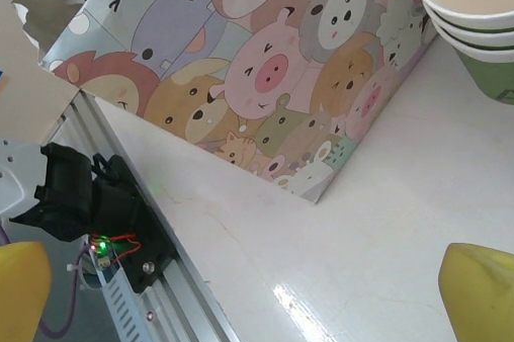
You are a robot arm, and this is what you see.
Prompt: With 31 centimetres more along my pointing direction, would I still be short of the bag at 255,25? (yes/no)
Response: No

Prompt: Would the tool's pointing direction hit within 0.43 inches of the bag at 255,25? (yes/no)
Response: No

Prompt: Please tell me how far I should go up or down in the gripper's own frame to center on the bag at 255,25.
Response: Up 2.1 centimetres

